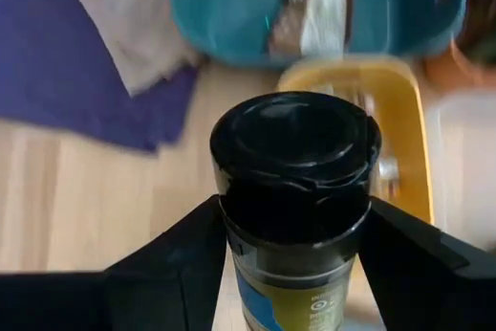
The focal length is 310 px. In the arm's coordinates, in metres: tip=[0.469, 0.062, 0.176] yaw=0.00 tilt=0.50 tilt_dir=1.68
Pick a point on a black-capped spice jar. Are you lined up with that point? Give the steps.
Black-capped spice jar: at (295, 168)
Spot straight below the gripper: (285, 212)
Gap right in the picture: about 0.001 m
Gap up in the picture: about 0.011 m
Picture right, in the arm's axes = (cos(yaw), sin(yaw)) = (cos(0.00), sin(0.00)) = (1.000, 0.000)
Picture up, in the arm's axes = (-sin(yaw), cos(yaw)) = (0.000, 1.000)
Move = gap right * picture right + gap up * picture up = 0.001 * (1.000, 0.000) + 0.011 * (0.000, 1.000) = (0.001, 0.011) m
New position = tip + move = (0.469, 0.062) + (0.001, 0.011) = (0.470, 0.073) m
Distance to move = sqrt(0.001^2 + 0.011^2) = 0.011 m
Lined up (within 0.02 m)? 0.011 < 0.02, so yes
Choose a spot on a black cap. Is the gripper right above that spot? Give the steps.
Black cap: at (293, 140)
Spot straight below the gripper: (285, 212)
Gap right in the picture: about 0.001 m
Gap up in the picture: about 0.019 m
Picture right, in the arm's axes = (cos(yaw), sin(yaw)) = (cos(0.00), sin(0.00)) = (1.000, 0.000)
Picture up, in the arm's axes = (-sin(yaw), cos(yaw)) = (0.000, 1.000)
Move = gap right * picture right + gap up * picture up = 0.001 * (1.000, 0.000) + 0.019 * (0.000, 1.000) = (0.001, 0.019) m
New position = tip + move = (0.469, 0.062) + (0.001, 0.019) = (0.470, 0.081) m
Distance to move = sqrt(0.001^2 + 0.019^2) = 0.019 m
Lined up (within 0.02 m)? 0.019 < 0.02, so yes
